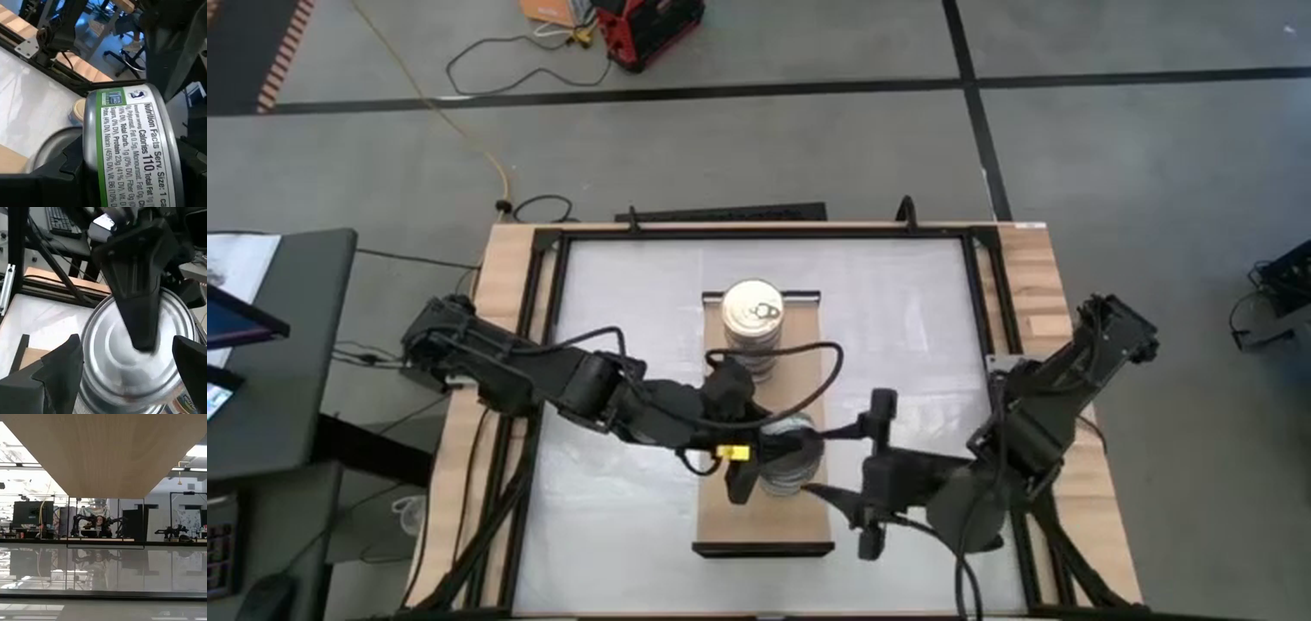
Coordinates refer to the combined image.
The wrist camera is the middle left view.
How far must I translate sideways so my jaws align with the silver lid at <106, 345>?
1.7 cm to the left
At what distance from the camera does the silver lid at <106, 345> appear?
14.3 cm
